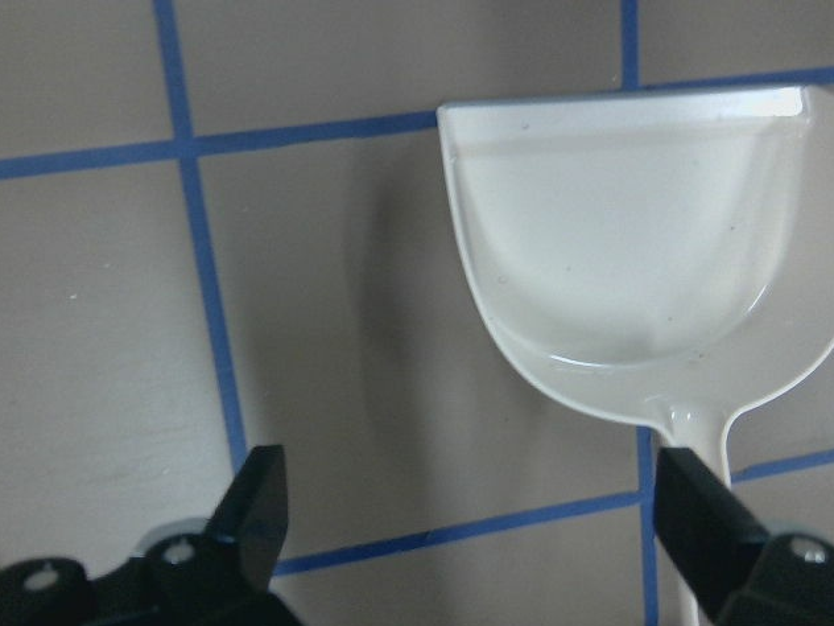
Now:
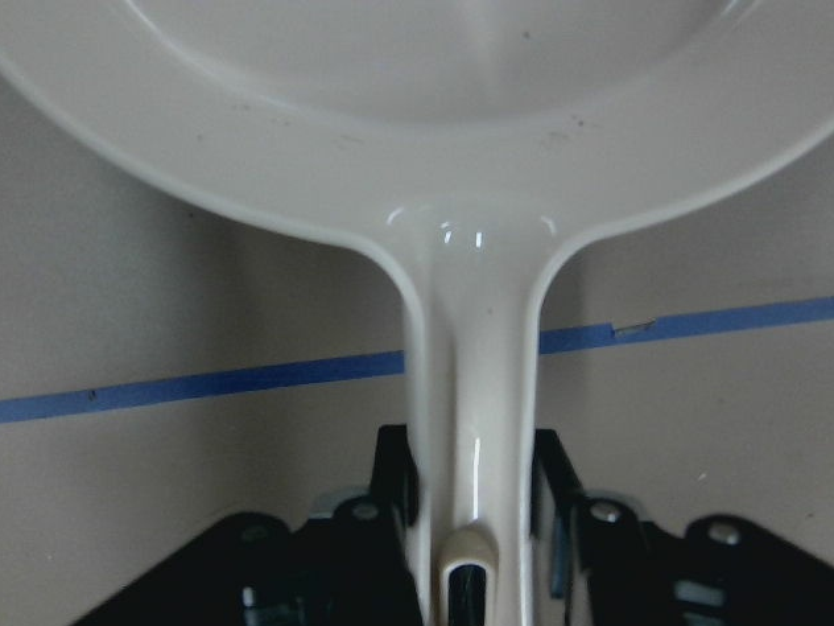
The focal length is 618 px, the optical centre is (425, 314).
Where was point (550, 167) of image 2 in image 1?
[706, 385]
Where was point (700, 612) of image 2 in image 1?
on the gripper
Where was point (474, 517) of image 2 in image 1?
hidden
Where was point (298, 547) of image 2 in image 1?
on the gripper
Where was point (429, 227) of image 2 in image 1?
[667, 417]
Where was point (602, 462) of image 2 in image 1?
hidden
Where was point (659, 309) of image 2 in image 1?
[747, 460]
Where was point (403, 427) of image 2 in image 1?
moved
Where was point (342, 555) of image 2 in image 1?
on the gripper
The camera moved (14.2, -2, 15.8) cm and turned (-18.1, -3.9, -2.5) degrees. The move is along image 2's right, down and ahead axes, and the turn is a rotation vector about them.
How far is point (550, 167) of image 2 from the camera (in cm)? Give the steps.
In image 1: (706, 385)
Lens distortion: small
Without the rotation = (706, 385) rotated by (18.1, 3.9, 2.5) degrees = (763, 201)
Disparity in x = 763 − 550 = 213 px
Pixels from centre = 763 − 425 = 338 px
Depth = (focal length × move right − pixels from centre × move ahead) / disparity = (618 × 14.2 − 338 × 15.8) / 213 = (8775.6 − 5340.4) / 213 = 3435.2 / 213 = 16.1 cm
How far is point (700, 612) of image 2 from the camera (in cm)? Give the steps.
In image 1: it moves with the camera, so can't triangulate
Depth ≈ 9.9 cm
